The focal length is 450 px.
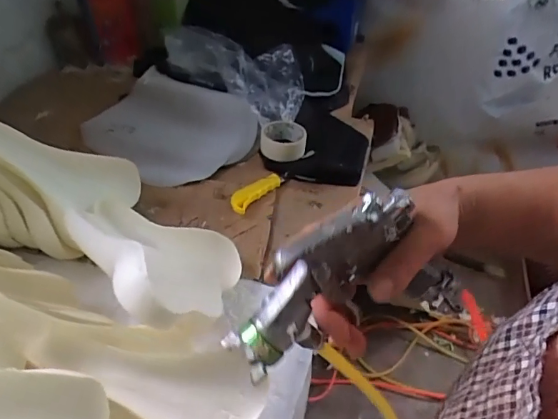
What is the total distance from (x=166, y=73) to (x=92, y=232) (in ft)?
1.817

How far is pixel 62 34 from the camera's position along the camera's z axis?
1.135 metres

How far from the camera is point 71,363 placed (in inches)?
19.06

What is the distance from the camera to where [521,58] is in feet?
3.957

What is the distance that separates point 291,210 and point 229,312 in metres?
0.241

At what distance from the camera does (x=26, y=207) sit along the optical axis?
66.6 cm

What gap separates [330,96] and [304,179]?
1.046 feet

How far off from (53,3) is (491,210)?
113.3 centimetres

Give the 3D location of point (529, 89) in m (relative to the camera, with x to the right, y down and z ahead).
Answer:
(0.727, -0.348, 1.301)

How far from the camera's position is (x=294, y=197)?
841 mm

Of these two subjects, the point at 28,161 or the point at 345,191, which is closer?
the point at 28,161

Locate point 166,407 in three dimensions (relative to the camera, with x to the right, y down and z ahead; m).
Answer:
(-0.126, 0.220, 0.502)

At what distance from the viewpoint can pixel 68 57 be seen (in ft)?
3.879

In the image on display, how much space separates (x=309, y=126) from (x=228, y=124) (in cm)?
18.2

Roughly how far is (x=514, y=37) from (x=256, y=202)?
0.858 meters

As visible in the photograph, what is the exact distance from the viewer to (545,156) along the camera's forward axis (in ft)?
5.243

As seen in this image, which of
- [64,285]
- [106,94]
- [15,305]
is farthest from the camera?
[106,94]

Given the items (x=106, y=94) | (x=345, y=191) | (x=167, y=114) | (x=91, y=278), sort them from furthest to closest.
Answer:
(x=106, y=94) > (x=167, y=114) > (x=345, y=191) > (x=91, y=278)

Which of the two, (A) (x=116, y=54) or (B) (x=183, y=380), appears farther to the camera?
(A) (x=116, y=54)

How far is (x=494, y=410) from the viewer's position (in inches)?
9.05

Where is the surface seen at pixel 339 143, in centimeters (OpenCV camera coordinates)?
(12.3, -13.3, 90.5)

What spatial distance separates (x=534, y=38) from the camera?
116.3cm
